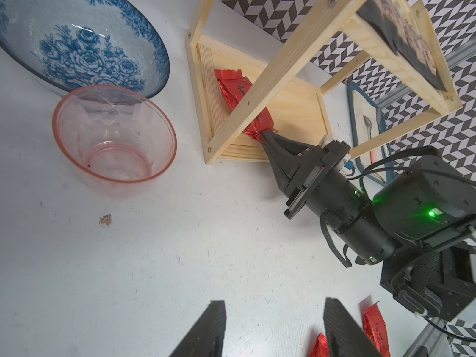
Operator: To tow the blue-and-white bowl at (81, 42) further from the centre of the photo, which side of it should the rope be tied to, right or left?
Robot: Left.
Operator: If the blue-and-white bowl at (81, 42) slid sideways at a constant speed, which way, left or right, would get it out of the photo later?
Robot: Right.
